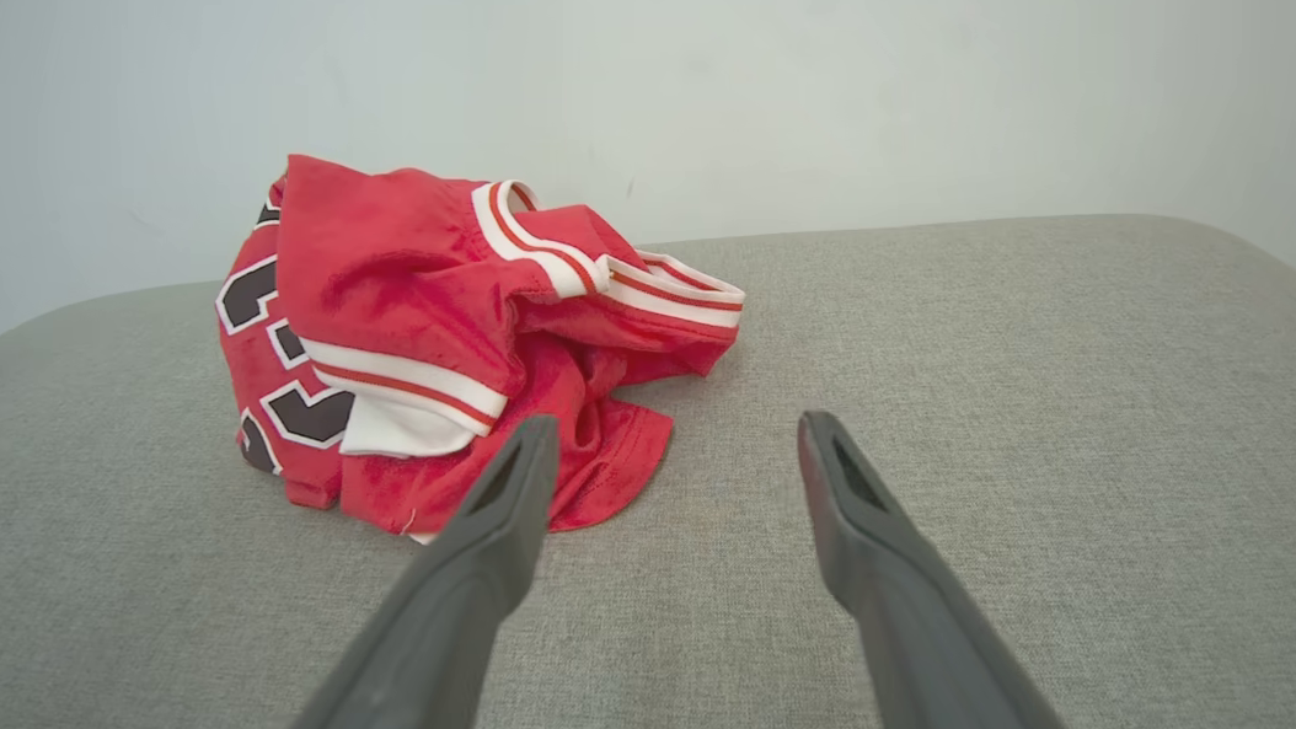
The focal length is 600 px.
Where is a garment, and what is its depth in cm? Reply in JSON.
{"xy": [437, 309], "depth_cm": 21.0}
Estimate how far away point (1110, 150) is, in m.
0.547
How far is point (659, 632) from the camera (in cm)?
19.9
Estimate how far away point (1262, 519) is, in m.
0.208
